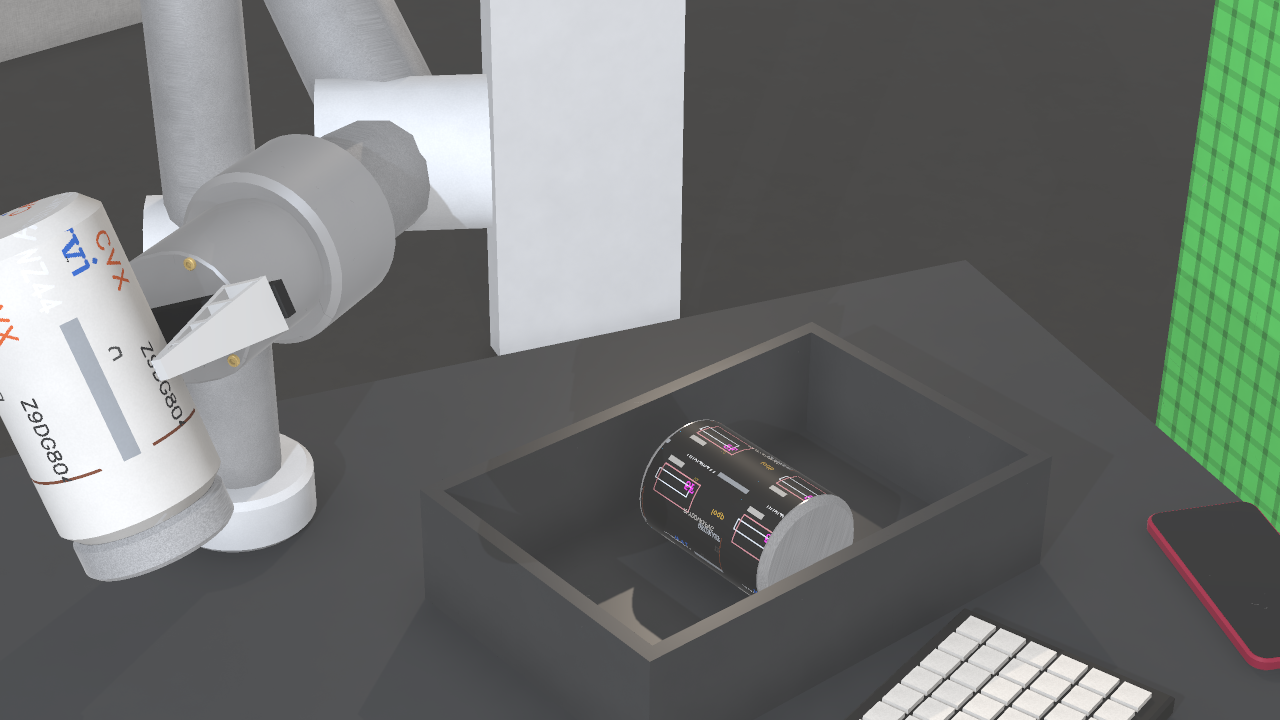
In terms of distance to the camera, between the jar at pixel <99, 396> and the can at pixel <740, 507> the larger belongs to the can.
Looking through the camera, the phone at pixel <1229, 571> is about 1.35 metres away.
In camera coordinates, the surface at <585, 495> has a depth of 1.37 metres.
Along the camera's viewing axis, the surface at <751, 488> is 1.30 metres out.
